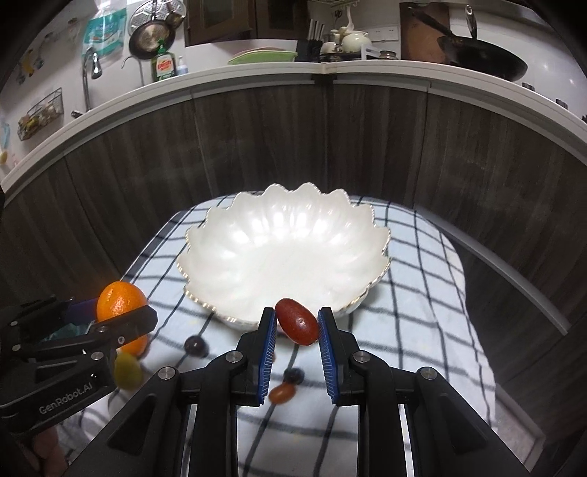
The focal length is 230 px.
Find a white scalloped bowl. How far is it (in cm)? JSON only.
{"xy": [306, 246], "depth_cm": 36.9}
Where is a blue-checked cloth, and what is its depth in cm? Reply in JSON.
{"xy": [412, 320], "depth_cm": 24.8}
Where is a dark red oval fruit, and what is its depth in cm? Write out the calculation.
Position in the image: (298, 323)
Edge pixels: (277, 302), (315, 340)
Span in the image = √((315 − 277)² + (340 − 302)²) = 54 px
Real span ≈ 2.8 cm
Depth = focal length × real span ÷ span in the image = 230 × 2.8 ÷ 54 = 11.9 cm
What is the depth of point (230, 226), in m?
0.371
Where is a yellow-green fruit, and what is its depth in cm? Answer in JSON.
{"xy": [127, 368], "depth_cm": 17.4}
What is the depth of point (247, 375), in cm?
6.7
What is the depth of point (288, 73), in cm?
51.8
